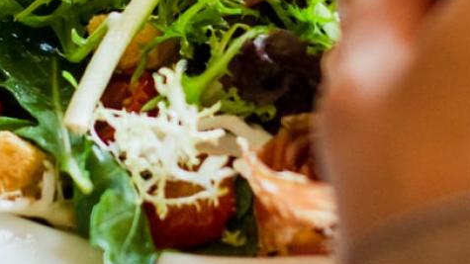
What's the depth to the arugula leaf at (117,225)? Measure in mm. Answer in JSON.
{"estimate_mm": 539}

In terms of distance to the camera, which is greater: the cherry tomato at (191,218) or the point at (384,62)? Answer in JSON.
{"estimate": "cherry tomato at (191,218)"}

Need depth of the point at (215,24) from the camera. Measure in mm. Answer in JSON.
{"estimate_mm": 596}

